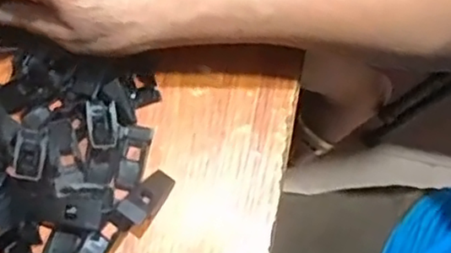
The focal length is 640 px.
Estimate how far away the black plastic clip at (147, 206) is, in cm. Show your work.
Edge pixels: (163, 172), (122, 232)
Physical span ≈ 4.4 cm
Span in the image = √((163 - 122)² + (232 - 172)²) = 73 px
Distance = focal length · physical span / span in the image = 640 · 4.4 / 73 = 38.6 cm
